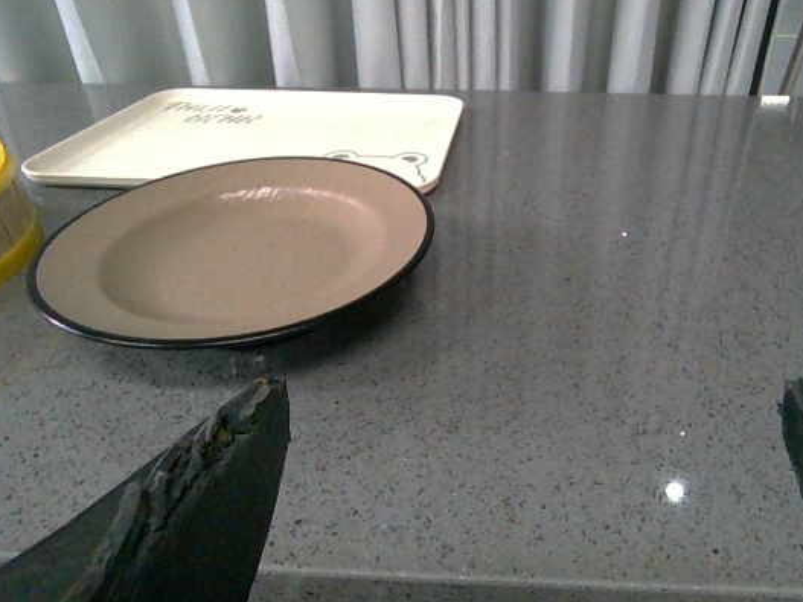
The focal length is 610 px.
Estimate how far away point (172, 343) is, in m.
0.268
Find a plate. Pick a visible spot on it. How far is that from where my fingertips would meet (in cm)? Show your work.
Where the fingertips would meet: pixel (520, 395), depth ≈ 10.0 cm
Plate: pixel (229, 252), depth ≈ 39.3 cm
Forward = object depth - fingertip depth = 39.3 - 10.0 = 29.3 cm
Right of the fingertips ≈ -16.6 cm
Down from the fingertips ≈ -2.7 cm
Straight-line distance = √(forward² + right² + down²) = √(29.3² + (-16.6)² + (-2.7)²) = 33.8 cm
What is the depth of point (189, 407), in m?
0.300
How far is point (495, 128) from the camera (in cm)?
67.1
